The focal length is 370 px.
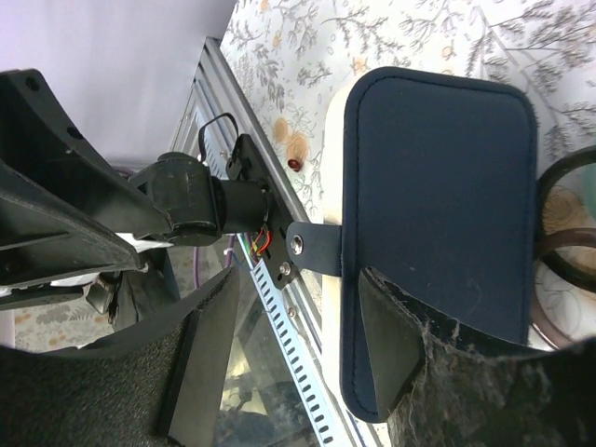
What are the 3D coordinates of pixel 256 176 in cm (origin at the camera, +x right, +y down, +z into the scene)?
(-5.4, -6.2, 44.5)

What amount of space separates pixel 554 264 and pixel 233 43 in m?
0.47

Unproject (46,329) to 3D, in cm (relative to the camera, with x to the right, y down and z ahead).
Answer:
(-130.2, 51.8, 183.9)

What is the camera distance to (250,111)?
477 mm

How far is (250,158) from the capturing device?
45.8 centimetres

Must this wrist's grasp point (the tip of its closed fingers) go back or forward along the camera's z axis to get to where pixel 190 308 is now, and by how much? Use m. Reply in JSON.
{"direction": "back", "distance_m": 0.052}

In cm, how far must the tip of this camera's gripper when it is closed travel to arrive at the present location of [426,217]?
6.4

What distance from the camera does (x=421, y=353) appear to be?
0.07 metres

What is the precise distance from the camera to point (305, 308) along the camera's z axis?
1.296 feet

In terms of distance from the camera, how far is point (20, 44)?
469 millimetres

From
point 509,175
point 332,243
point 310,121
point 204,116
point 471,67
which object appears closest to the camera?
point 332,243

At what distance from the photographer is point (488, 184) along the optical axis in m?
0.18

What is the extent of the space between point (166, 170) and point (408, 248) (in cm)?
26.2

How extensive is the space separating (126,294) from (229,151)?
1.203 ft

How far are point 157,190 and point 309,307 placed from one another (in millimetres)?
194

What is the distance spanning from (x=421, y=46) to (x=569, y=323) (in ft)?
0.70

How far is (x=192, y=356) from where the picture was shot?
0.09 m

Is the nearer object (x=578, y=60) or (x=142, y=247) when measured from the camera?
(x=578, y=60)

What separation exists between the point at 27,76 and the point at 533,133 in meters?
0.28

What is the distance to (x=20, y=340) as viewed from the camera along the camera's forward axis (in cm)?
177.3

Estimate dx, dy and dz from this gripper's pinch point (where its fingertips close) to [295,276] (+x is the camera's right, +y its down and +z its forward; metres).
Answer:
(-0.005, 0.035, 0.256)

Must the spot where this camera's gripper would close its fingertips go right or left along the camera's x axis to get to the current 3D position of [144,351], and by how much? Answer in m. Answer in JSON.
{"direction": "left", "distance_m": 0.028}

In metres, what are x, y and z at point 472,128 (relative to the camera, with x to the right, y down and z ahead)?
(0.082, -0.048, 0.173)

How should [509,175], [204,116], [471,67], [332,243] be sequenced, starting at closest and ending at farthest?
[332,243] → [509,175] → [471,67] → [204,116]

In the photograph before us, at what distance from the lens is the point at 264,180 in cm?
43.1

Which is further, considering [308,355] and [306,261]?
[308,355]

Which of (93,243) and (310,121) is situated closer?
(93,243)
